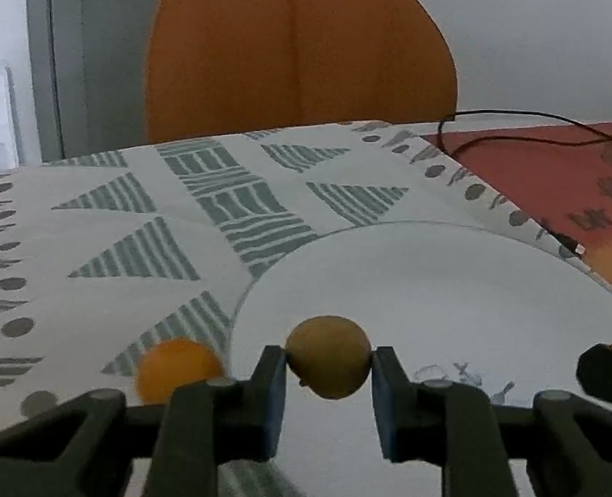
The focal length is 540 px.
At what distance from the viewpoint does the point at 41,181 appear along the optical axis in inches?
15.94

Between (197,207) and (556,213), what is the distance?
30.1 centimetres

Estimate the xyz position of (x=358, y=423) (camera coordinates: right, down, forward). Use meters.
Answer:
(0.023, 0.078, 0.232)

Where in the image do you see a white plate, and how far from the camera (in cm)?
[482, 278], 29.7 cm

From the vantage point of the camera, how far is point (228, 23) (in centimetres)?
68.0

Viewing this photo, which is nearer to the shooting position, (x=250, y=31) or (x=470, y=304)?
(x=470, y=304)

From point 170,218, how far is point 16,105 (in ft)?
4.59

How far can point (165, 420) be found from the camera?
0.288 ft

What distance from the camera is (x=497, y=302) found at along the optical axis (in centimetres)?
29.0

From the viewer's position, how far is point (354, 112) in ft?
2.64

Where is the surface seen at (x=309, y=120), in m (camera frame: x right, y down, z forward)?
(0.005, -0.193, 0.800)

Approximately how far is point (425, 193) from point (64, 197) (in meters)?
0.28

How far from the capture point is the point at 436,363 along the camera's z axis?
0.874 feet

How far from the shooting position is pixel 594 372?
6.46 inches

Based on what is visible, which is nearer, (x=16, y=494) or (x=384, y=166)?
(x=16, y=494)

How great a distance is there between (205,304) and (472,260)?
0.507ft

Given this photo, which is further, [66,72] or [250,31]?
[66,72]

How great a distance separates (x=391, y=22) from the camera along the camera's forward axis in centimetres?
77.9

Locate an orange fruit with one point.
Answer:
(179, 368)

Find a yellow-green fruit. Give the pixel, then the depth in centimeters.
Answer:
(328, 355), 13.6 centimeters
